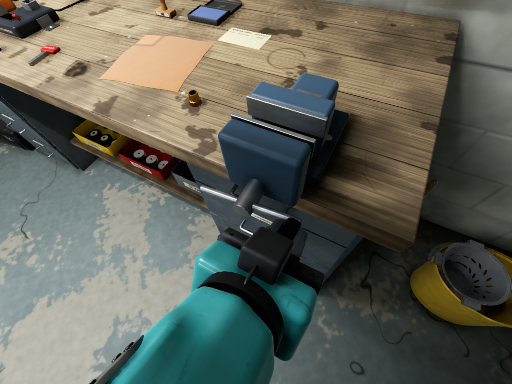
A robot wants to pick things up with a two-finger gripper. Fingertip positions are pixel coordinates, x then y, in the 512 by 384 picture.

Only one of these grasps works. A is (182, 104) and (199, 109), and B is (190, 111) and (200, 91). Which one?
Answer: B

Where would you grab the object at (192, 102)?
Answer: [[184, 104], [206, 98]]

